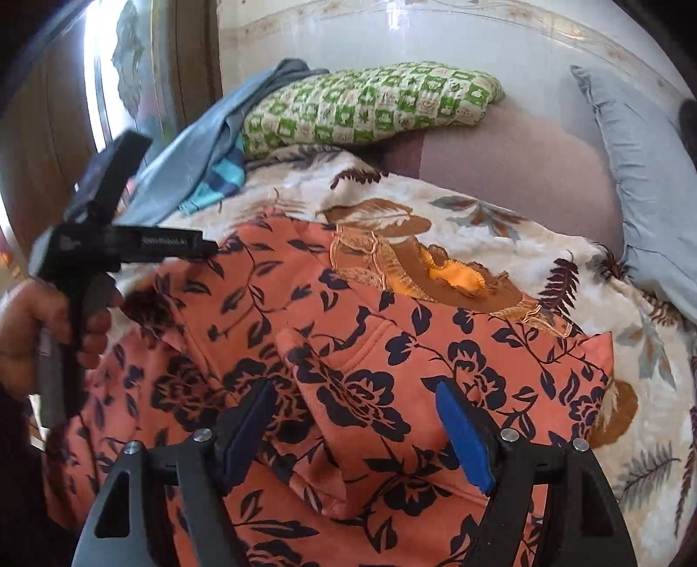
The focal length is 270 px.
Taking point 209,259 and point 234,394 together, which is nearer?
point 234,394

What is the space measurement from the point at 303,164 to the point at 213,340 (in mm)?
422

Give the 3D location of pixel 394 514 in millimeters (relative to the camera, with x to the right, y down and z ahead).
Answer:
(25, 124, 125)

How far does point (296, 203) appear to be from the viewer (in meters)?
0.396

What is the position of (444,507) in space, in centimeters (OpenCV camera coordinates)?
(5.7, 12.5, 12.6)

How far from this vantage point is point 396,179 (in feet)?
1.440

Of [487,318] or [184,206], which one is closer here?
[487,318]

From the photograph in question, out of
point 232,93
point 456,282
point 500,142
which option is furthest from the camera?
point 232,93

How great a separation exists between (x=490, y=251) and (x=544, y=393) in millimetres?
205

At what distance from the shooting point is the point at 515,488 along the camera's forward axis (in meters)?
0.049

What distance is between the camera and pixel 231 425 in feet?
0.253

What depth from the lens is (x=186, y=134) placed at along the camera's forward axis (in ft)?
1.369

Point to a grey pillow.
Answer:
(645, 183)

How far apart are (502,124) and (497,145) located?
0.055m

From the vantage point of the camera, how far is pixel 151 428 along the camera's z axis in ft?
0.448

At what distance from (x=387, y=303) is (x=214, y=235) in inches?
10.44

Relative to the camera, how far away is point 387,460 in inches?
4.16

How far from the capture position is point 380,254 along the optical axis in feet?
0.914
